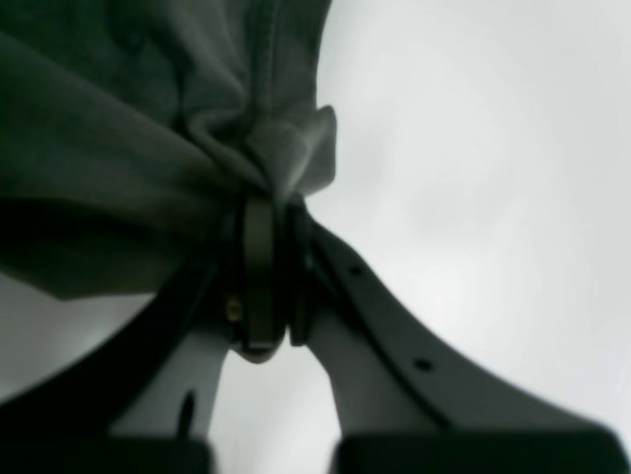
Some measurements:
### Check: the table near 511,165 nearer than 31 cm to camera? Yes or no?
Yes.

### How far away from the viewer does the point at 259,83 sit (cm)? Tell me briefly.
12.9 cm from the camera.

### Quick one: depth of the point at 533,77 (cm)? Tell me briefly.
18.8 cm, roughly.

### Roughly how far is the table near 511,165 from the point at 357,31 in the actual scene (cm)? Tell me briefly.
About 10.0 cm.

### distance from camera to the point at 357,31 (cm)? Tell me briefly.
The point at 357,31 sits about 16.2 cm away.

### Which is nearer to the camera, would you say: the point at 131,20 or the point at 371,37? Tell me briefly.
Closer: the point at 131,20

### Camera-to-point at 20,348 range (cm)? Tell me briefly.
13.8 cm or so.

### how about the point at 373,209, is it farther than 35 cm from the camera
Yes or no?
No.

